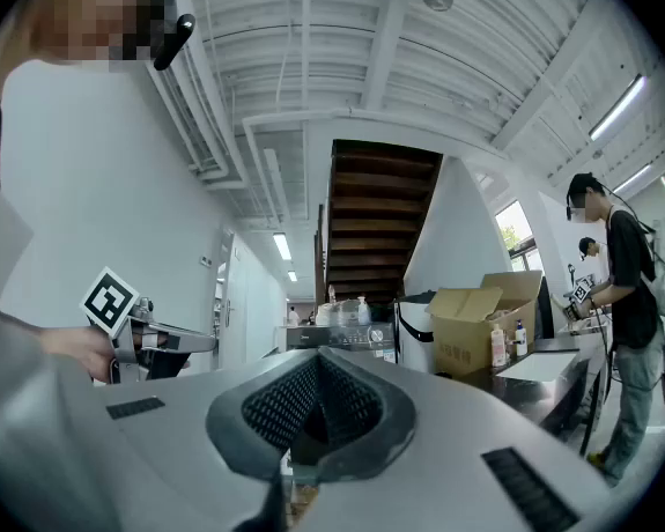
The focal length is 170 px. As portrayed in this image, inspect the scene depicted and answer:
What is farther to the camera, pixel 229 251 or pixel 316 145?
pixel 229 251

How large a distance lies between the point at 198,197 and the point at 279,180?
84.8cm

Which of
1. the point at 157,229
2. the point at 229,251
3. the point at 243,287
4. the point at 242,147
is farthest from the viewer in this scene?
the point at 243,287

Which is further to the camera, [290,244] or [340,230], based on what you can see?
[290,244]

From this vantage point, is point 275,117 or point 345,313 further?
point 345,313

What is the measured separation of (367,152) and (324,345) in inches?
70.03

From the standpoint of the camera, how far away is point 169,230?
3.418 feet

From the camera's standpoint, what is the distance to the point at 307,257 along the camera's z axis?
396.0 cm

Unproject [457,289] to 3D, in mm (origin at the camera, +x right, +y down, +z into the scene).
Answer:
(913, 173, 1138)

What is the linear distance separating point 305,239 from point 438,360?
2.891 metres

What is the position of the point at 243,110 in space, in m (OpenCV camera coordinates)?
(-0.744, -1.346, 1.091)

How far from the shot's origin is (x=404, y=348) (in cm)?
168.1

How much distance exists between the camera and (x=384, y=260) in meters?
2.476

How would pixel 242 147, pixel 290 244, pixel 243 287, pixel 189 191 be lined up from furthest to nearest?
pixel 290 244
pixel 243 287
pixel 242 147
pixel 189 191

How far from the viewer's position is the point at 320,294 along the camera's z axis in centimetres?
260.5

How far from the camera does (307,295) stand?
4306 millimetres

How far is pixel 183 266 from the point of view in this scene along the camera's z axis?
3.990ft

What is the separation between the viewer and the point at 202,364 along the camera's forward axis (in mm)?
1326

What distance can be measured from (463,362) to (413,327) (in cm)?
73.5

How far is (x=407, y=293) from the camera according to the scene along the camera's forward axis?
2678 millimetres

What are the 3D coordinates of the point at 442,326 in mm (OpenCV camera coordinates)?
(765, 419, 1083)

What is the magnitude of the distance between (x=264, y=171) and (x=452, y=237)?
2125mm

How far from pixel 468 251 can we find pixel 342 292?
1.779 metres
